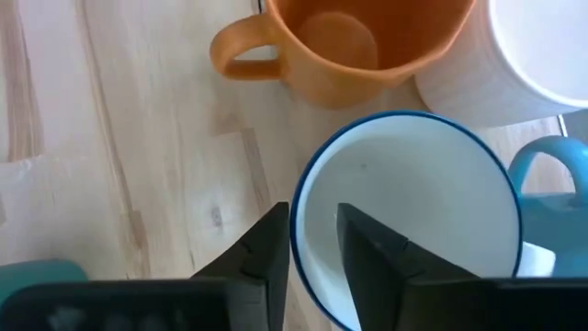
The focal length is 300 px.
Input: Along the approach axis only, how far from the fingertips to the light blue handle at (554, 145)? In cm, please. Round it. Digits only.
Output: 4
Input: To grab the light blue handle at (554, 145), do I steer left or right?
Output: right
